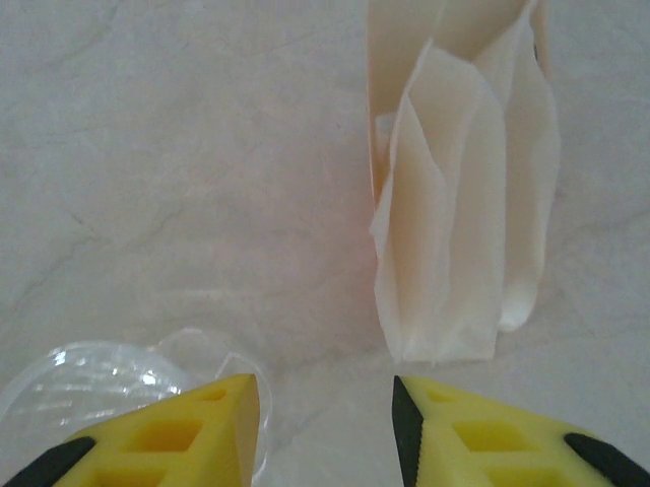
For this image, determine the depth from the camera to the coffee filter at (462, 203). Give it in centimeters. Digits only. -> 12.1
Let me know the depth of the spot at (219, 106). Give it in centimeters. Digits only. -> 24.0
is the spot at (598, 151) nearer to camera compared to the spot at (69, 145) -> yes
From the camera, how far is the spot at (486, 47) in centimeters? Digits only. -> 11.8
